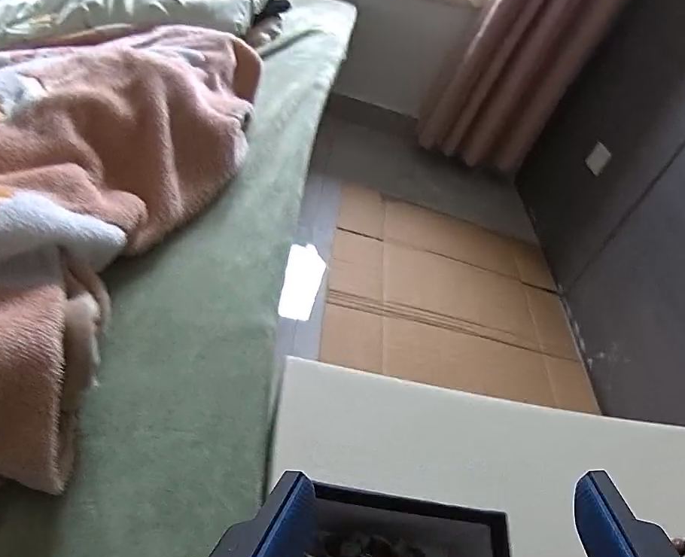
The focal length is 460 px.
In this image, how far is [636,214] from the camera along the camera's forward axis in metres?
1.02

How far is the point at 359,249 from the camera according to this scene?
3.811ft

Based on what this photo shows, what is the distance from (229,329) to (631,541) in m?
0.27

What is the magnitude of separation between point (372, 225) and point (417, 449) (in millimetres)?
1009

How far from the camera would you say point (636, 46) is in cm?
114.6

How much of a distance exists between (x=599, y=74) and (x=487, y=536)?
162.8 centimetres

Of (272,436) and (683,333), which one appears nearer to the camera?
(272,436)

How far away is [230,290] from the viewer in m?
0.33

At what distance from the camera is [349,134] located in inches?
63.72

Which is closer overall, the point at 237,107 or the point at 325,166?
the point at 237,107

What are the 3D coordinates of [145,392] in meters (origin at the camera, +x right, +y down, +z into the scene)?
(-0.119, 0.061, 0.252)

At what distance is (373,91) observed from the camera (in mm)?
1632

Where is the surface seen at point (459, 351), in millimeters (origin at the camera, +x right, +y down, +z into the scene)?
(257, 161, 989)

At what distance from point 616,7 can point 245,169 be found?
4.804ft

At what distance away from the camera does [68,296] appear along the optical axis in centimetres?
22.8

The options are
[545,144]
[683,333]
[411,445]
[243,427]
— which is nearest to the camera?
[243,427]

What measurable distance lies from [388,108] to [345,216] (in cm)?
66.1

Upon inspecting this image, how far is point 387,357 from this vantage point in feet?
3.03

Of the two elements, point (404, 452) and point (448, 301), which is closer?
point (404, 452)

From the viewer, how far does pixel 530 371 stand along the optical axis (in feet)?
3.30

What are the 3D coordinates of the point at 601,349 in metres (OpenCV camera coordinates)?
(0.649, 0.167, 1.028)

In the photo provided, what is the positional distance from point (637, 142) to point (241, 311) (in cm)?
122.4

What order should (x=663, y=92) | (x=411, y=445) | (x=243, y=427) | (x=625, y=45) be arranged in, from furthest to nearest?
(x=625, y=45) → (x=663, y=92) → (x=411, y=445) → (x=243, y=427)
